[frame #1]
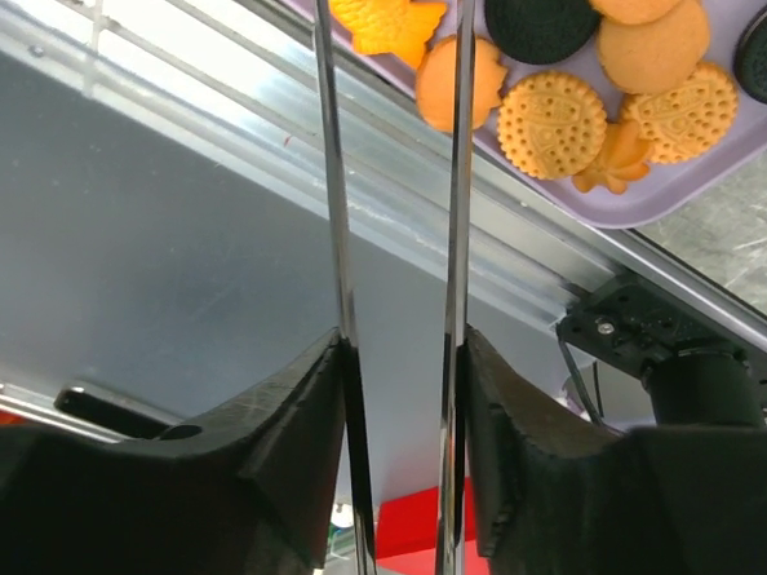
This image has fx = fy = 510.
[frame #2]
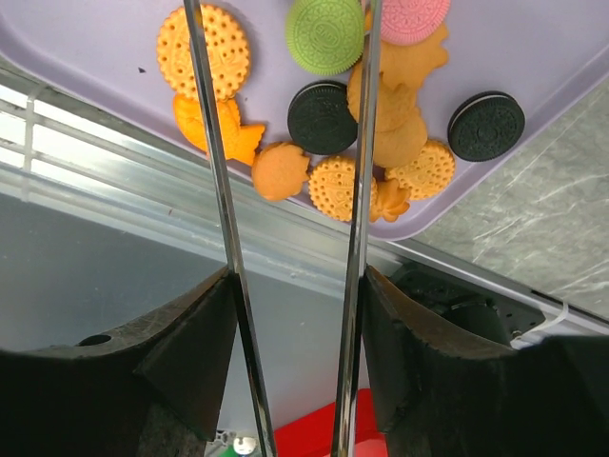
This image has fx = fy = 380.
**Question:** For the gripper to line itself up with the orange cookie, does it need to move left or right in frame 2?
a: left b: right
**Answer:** b

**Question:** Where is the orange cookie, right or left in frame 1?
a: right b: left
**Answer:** a

